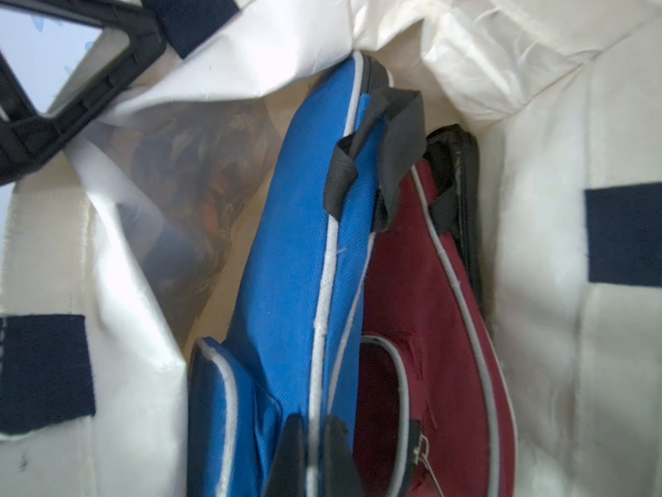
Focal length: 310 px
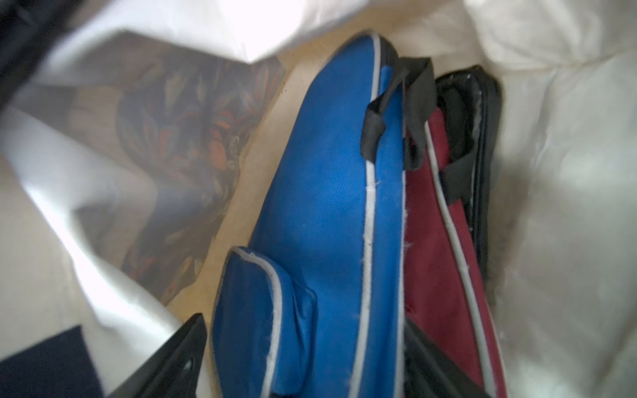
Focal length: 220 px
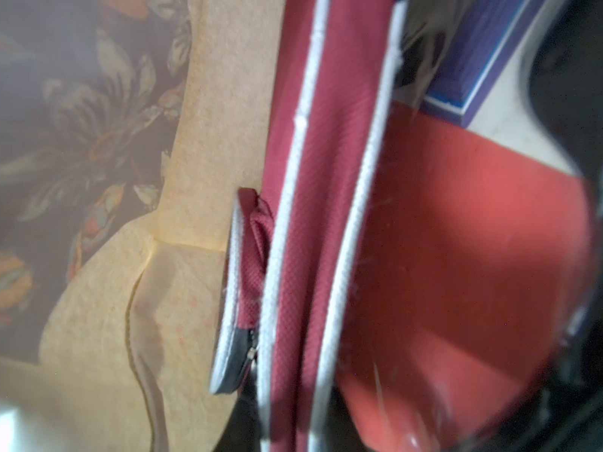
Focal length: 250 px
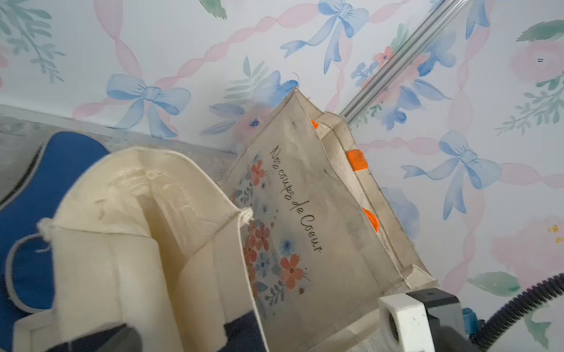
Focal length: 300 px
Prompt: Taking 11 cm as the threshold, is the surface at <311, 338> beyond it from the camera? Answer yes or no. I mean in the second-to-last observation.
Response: no

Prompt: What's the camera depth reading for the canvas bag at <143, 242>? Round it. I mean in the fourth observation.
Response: Along the camera's viewing axis, the canvas bag at <143, 242> is 18 cm out.

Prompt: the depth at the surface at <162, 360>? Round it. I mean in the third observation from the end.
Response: The distance from the camera to the surface at <162, 360> comes out to 7 cm.

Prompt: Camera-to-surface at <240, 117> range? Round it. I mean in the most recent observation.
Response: The distance between the lens and the surface at <240, 117> is 70 cm.

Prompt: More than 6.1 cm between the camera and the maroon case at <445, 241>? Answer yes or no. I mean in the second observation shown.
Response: yes

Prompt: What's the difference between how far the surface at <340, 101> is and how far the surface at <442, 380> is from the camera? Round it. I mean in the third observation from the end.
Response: The range offset of the surface at <340, 101> beyond the surface at <442, 380> is 6 cm.

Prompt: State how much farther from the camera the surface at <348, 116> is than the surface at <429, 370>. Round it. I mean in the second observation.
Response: Depth-wise, the surface at <348, 116> exceeds the surface at <429, 370> by 5 cm.

